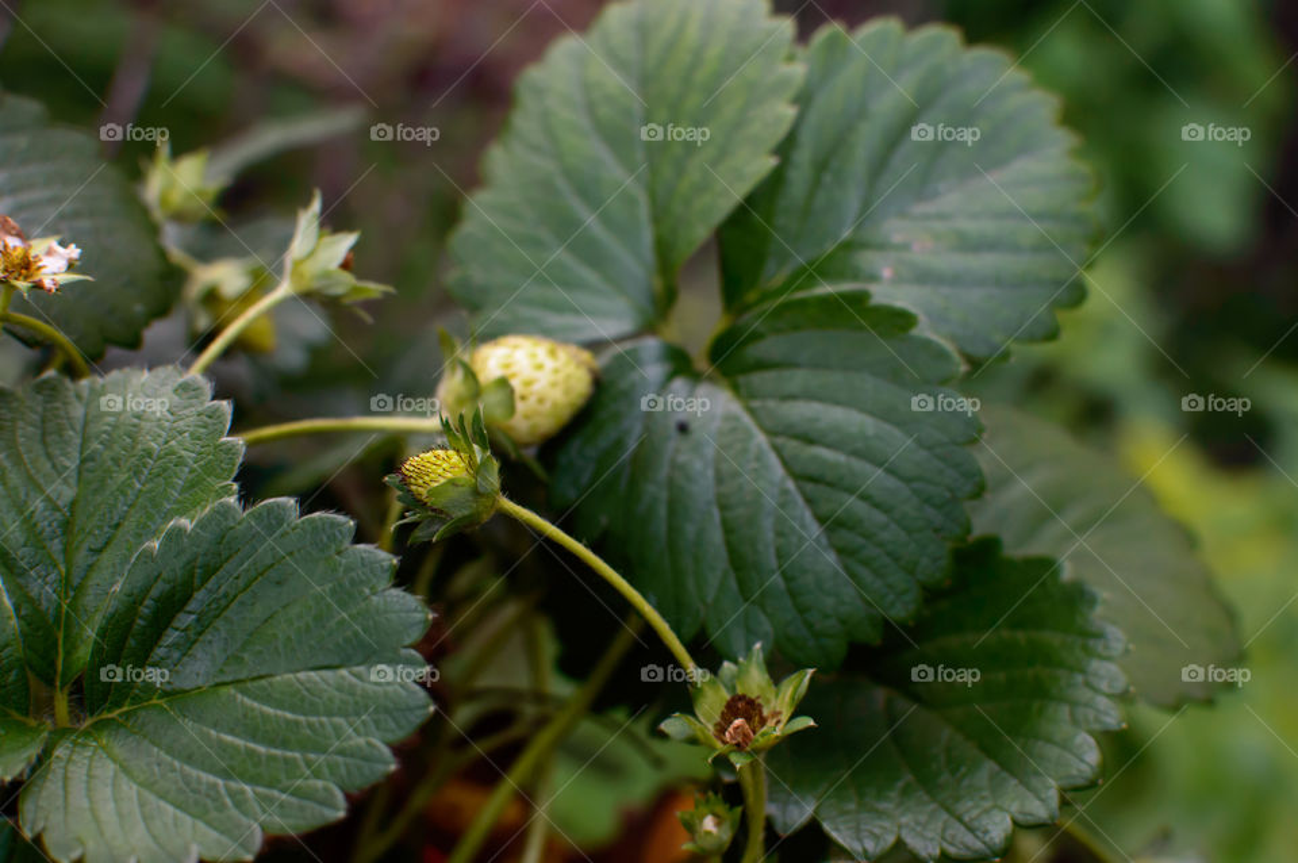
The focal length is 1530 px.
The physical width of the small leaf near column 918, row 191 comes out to 5cm.
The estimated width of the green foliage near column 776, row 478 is 5cm.
